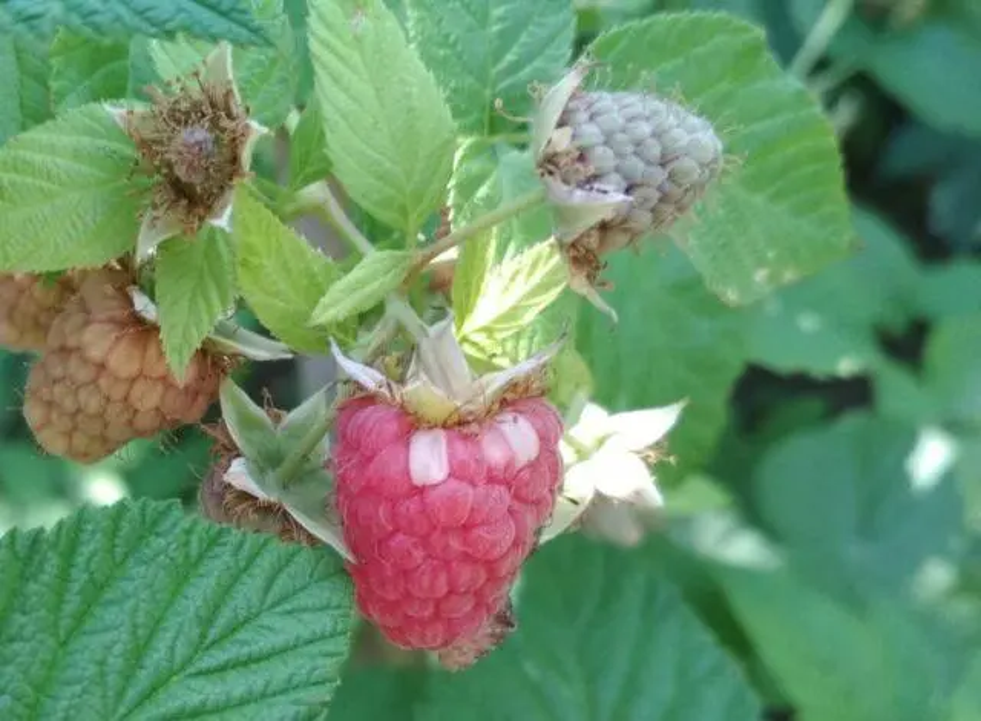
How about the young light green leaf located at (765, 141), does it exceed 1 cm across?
yep

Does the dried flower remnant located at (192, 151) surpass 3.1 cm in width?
nope

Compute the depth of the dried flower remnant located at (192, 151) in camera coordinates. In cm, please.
around 18 cm

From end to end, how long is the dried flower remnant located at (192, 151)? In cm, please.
around 2 cm

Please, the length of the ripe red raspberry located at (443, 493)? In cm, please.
around 3 cm

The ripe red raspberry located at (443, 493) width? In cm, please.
around 2 cm

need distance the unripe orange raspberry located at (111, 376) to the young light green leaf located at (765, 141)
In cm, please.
around 8 cm

